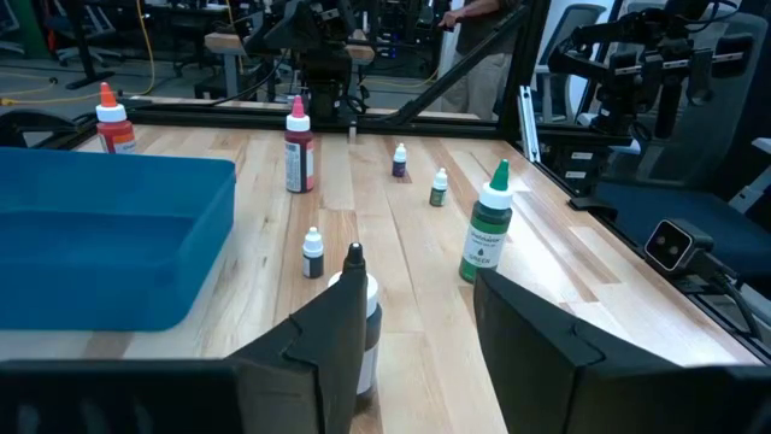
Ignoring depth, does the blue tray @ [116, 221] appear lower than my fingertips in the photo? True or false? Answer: False.
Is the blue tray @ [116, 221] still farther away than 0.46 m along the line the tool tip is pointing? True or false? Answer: false
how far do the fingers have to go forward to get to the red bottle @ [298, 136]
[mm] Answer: Still 382 mm.
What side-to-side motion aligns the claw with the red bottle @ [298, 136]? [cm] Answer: My estimate is 12.1 cm to the left.
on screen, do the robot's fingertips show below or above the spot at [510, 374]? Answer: In the picture, the robot's fingertips are above the spot at [510, 374].
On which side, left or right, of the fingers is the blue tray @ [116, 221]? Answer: Left.
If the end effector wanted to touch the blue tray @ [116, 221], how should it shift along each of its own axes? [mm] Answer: It's 298 mm to the left, 85 mm down and 286 mm forward in the gripper's frame.
